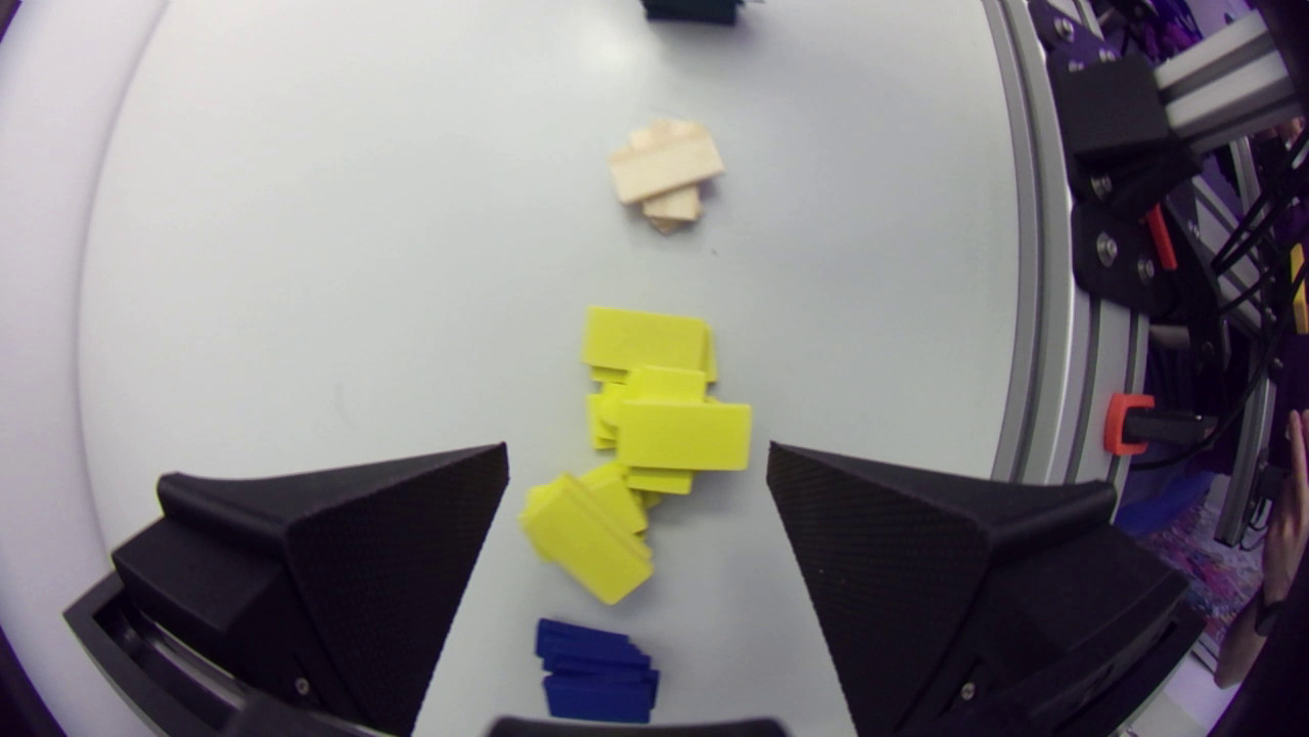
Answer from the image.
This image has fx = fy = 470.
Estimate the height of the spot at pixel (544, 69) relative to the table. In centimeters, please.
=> roughly 0.0 cm
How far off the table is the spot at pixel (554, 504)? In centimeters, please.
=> roughly 4.1 cm
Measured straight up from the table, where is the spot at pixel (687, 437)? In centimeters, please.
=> roughly 3.1 cm
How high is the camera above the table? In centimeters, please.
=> roughly 17.8 cm
